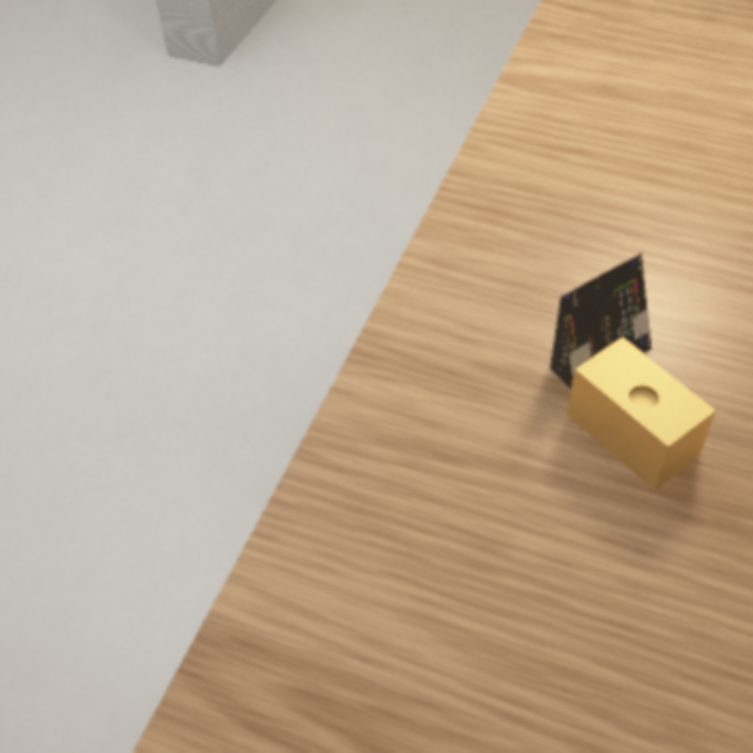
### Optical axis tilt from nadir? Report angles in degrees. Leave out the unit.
40

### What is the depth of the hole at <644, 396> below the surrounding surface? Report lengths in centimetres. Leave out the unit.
0.5

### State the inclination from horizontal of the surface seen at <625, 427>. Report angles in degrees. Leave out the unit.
89

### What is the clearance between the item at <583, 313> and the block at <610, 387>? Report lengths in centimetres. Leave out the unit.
0.7

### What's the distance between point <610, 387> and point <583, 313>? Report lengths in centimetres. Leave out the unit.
6.2

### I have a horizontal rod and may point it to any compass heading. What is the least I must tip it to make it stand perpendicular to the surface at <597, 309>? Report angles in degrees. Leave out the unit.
21

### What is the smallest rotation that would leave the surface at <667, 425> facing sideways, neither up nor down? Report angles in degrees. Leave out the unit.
90

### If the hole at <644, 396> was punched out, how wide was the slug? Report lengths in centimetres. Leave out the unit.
2.0

